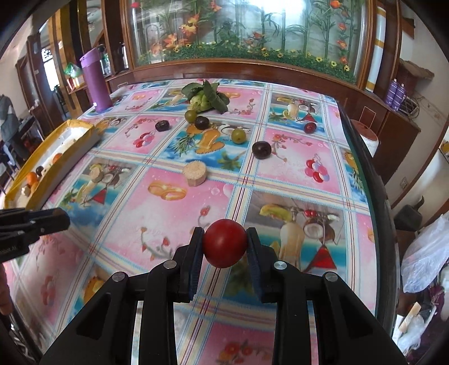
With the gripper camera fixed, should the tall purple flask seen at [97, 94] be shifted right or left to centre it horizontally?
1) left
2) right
2
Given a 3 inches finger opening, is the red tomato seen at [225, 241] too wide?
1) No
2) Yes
1
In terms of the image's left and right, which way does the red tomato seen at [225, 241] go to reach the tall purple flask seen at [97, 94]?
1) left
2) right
1
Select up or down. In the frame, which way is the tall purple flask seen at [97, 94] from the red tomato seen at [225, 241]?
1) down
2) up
2
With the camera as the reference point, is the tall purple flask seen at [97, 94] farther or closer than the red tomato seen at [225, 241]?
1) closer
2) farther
2
